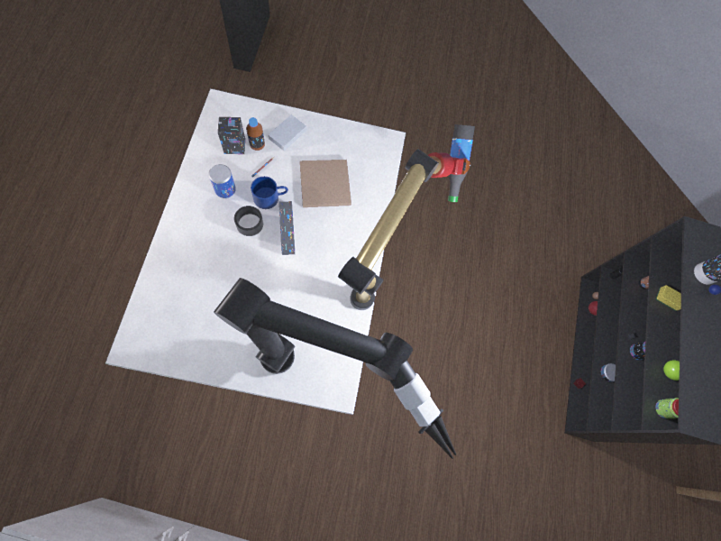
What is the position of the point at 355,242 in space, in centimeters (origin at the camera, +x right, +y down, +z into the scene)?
(-1.7, -9.7, 161.7)

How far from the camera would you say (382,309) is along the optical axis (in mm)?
2441

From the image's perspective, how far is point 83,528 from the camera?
1.56 m

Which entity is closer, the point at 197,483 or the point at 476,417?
the point at 197,483

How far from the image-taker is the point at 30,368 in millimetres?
2170

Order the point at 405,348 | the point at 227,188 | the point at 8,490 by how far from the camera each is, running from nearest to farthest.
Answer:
the point at 405,348, the point at 227,188, the point at 8,490

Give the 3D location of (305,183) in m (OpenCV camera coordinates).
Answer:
(-0.196, -0.312, 1.653)

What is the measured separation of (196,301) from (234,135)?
1.901 feet

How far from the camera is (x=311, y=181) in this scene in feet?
5.44

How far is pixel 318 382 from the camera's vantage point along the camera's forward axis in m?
1.45

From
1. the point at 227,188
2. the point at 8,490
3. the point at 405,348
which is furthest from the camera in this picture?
the point at 8,490

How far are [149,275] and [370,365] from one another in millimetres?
853

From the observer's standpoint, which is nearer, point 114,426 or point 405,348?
point 405,348

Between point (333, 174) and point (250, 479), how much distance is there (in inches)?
56.44

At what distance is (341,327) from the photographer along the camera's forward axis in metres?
1.05

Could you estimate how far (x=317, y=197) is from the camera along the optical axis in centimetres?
163.8

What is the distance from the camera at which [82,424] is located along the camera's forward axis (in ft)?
6.93

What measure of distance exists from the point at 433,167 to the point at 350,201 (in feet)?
1.64

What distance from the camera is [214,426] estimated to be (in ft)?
7.11

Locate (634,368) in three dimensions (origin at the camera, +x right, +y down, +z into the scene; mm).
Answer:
(1224, 438, 2060)

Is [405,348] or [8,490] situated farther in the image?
[8,490]

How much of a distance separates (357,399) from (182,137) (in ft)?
5.84

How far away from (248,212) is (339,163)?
378 mm
